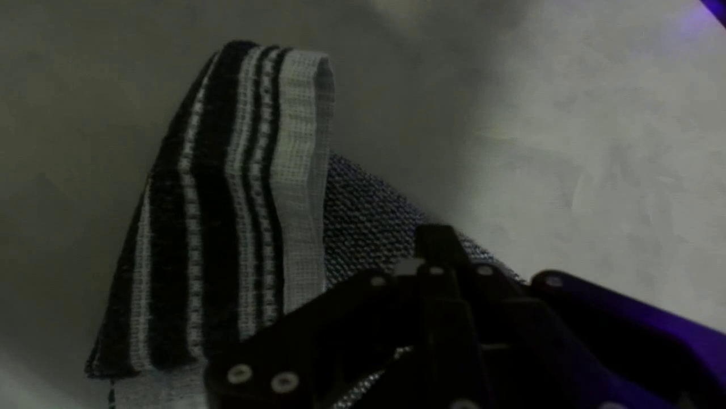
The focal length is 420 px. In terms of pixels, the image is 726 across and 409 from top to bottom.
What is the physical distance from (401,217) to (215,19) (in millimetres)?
137

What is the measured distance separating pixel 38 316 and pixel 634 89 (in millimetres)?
375

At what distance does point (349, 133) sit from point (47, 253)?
0.147 meters

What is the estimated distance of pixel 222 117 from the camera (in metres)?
0.162

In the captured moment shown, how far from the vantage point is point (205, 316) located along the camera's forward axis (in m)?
0.158

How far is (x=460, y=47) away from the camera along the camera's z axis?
10.01 inches

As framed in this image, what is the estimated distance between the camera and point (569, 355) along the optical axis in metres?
0.083

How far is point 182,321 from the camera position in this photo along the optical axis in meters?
0.157

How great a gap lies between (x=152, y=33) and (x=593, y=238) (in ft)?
0.923

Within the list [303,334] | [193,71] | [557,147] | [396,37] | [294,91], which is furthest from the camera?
[557,147]

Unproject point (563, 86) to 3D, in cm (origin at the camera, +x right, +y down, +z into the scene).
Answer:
(13.4, -8.0, 27.7)

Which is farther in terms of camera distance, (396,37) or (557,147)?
(557,147)

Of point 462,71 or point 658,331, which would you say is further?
point 462,71

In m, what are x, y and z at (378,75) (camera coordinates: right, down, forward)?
(0.009, -0.074, 0.234)

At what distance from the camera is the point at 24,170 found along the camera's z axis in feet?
0.579

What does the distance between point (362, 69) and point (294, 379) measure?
0.184 metres

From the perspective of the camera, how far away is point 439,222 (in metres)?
0.236

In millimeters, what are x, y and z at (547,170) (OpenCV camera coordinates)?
(118, -23, 265)

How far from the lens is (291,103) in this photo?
16.2cm

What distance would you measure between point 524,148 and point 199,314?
209 mm

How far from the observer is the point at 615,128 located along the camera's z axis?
0.288 meters

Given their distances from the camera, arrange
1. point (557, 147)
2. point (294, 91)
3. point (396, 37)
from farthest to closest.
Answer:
point (557, 147)
point (396, 37)
point (294, 91)

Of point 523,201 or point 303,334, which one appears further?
point 523,201
